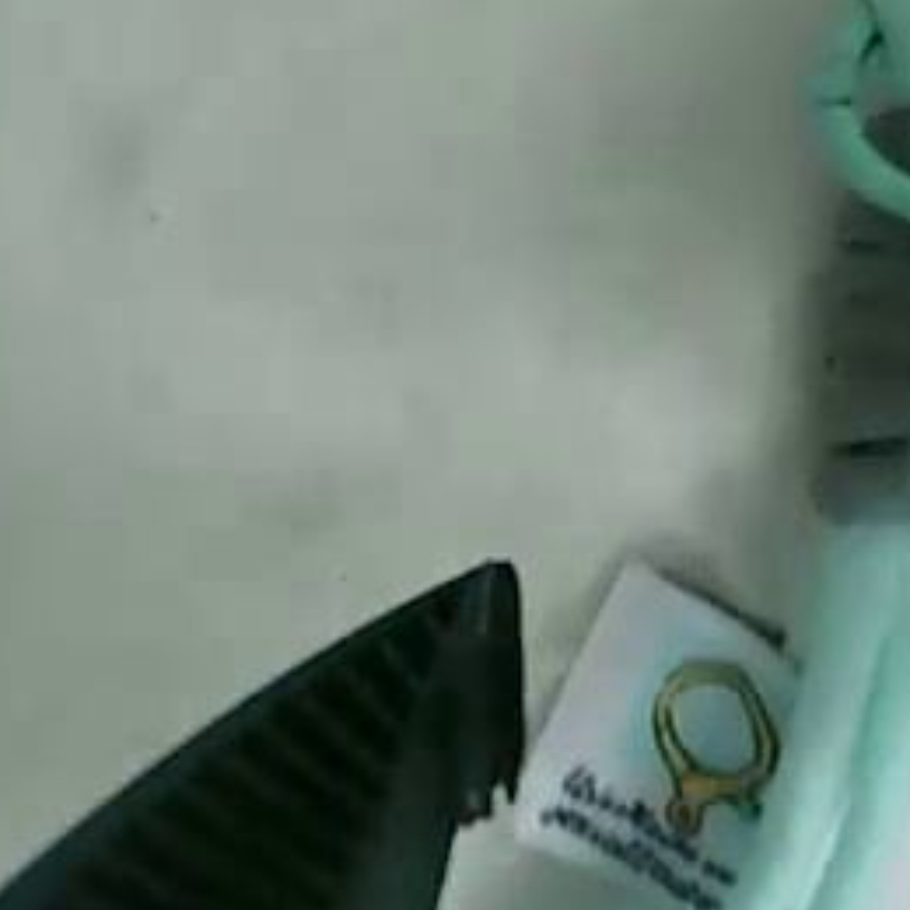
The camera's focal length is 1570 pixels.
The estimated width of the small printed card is 0.9 in.
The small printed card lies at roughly 6.1 in from the camera.
